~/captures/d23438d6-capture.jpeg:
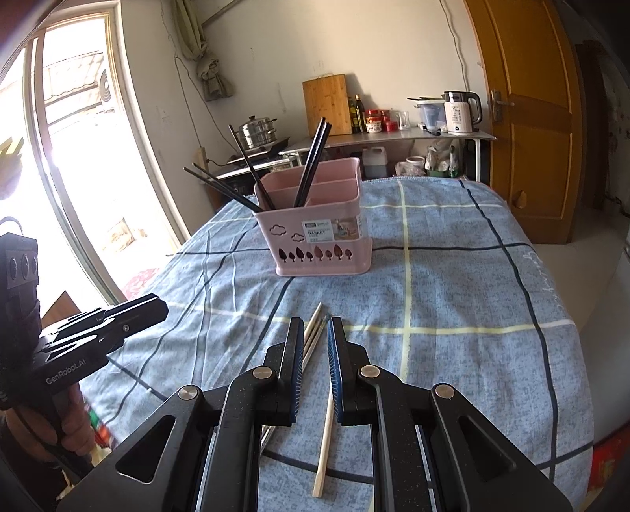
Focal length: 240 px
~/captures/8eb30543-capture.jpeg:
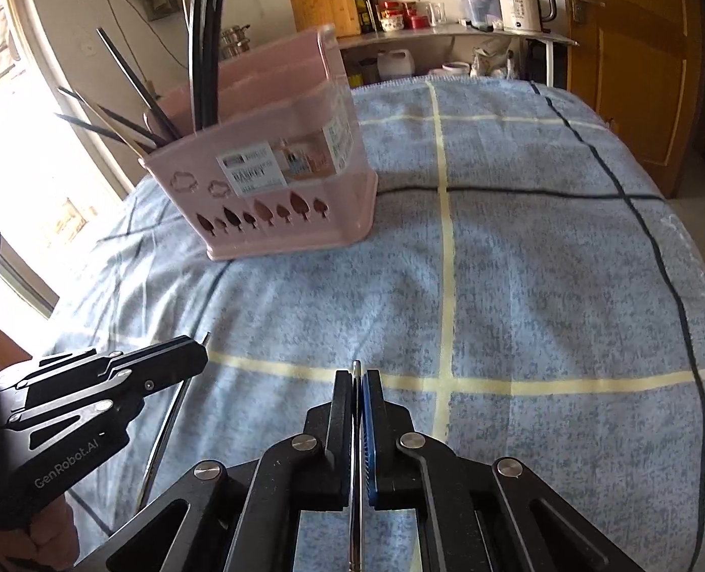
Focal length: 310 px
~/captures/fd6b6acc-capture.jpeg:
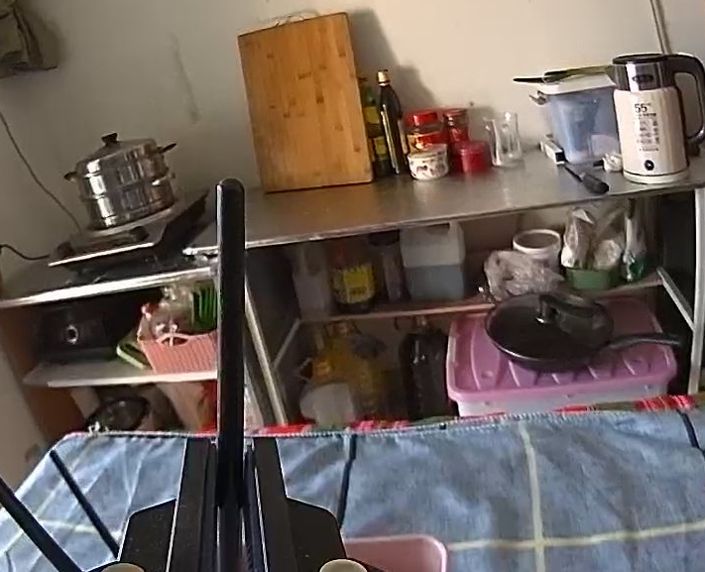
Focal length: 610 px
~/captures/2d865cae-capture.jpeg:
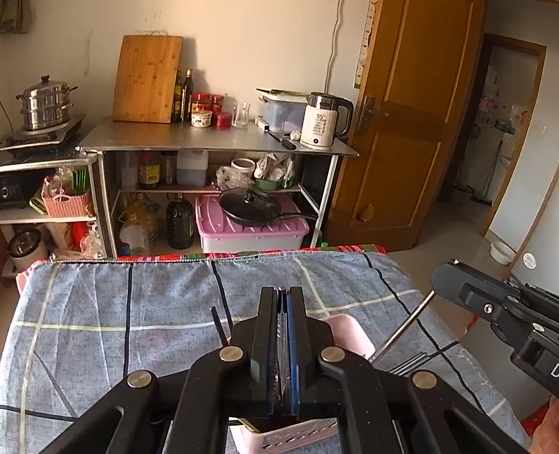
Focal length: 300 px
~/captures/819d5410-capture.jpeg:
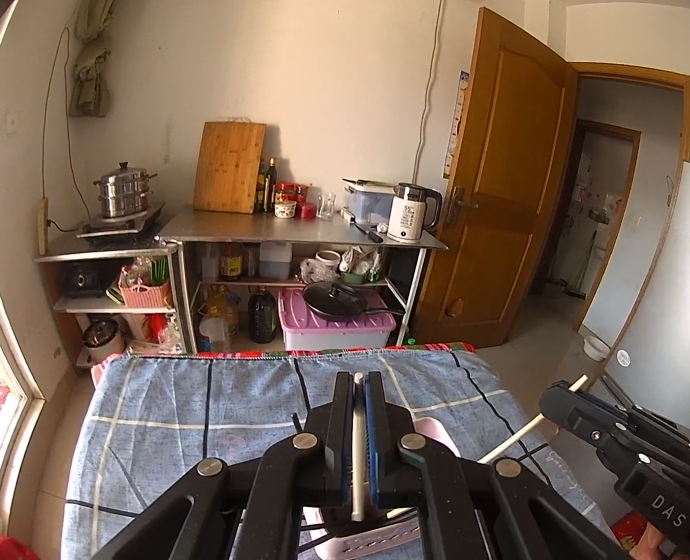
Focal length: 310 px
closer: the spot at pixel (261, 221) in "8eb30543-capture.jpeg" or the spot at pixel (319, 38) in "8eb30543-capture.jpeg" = the spot at pixel (319, 38) in "8eb30543-capture.jpeg"
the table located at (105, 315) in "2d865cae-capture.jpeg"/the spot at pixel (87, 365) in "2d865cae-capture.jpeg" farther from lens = the table located at (105, 315) in "2d865cae-capture.jpeg"
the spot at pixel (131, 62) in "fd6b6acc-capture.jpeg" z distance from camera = 1.600 m
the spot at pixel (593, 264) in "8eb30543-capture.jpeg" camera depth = 0.151 m
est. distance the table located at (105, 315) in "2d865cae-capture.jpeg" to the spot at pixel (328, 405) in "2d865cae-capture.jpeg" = 0.455 m
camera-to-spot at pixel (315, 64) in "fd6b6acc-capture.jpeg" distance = 1.490 m
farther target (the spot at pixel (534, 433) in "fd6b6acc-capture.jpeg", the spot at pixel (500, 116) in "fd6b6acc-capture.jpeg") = the spot at pixel (500, 116) in "fd6b6acc-capture.jpeg"
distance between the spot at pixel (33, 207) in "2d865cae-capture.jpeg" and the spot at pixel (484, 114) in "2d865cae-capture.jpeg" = 4.061 m
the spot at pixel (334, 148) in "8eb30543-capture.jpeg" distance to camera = 0.169 m
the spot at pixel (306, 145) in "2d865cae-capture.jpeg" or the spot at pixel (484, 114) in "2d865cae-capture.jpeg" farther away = the spot at pixel (484, 114) in "2d865cae-capture.jpeg"
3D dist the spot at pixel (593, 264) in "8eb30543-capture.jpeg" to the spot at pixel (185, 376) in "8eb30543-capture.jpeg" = 0.243 m
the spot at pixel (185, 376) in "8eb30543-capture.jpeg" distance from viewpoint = 0.138 m
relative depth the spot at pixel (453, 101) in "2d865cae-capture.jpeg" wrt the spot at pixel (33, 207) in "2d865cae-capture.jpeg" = 0.462 m
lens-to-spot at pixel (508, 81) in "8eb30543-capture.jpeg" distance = 0.358 m
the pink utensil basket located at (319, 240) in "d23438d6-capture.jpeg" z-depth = 0.323 m
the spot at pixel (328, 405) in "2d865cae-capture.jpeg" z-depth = 0.066 m
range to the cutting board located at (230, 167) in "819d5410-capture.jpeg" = 1.313 m
